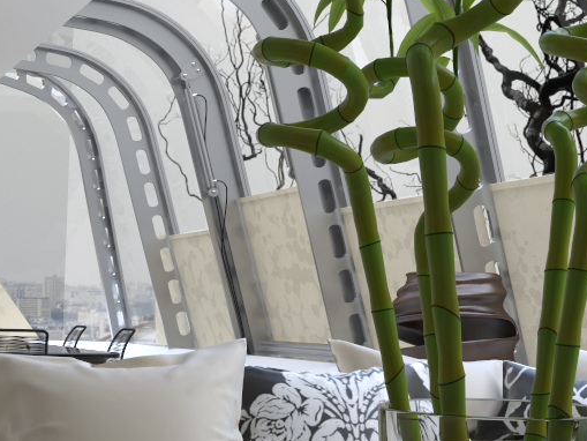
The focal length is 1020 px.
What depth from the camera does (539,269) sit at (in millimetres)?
5011

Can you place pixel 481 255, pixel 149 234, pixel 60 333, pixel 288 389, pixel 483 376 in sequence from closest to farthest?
pixel 288 389 < pixel 483 376 < pixel 481 255 < pixel 149 234 < pixel 60 333

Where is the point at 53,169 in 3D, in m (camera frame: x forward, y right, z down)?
(10.68, -2.40, -0.50)

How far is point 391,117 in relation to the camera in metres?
5.99

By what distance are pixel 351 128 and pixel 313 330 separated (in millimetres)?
1644

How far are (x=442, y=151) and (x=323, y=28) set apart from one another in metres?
5.73

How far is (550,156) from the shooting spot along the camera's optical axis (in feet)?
16.0

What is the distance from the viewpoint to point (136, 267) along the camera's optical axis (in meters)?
10.5

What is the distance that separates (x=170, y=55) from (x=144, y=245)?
6.90 ft

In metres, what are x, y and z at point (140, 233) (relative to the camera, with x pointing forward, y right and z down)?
(9.25, -1.34, 0.12)

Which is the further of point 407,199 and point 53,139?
point 53,139

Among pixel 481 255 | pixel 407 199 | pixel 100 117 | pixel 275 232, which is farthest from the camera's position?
pixel 100 117

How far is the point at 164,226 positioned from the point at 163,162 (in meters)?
0.58

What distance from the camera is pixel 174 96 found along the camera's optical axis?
862 cm

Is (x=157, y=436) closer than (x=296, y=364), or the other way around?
(x=157, y=436)

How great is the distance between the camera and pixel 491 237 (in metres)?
5.27

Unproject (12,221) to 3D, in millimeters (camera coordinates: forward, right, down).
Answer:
(10697, -2819, 19)

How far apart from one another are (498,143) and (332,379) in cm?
302

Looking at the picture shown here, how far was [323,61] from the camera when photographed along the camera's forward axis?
34.5 inches

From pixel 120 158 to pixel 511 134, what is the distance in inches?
227

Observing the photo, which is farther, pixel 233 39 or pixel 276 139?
pixel 233 39

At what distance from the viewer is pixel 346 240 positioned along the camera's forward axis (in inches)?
261

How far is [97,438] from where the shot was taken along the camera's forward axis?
6.83 feet
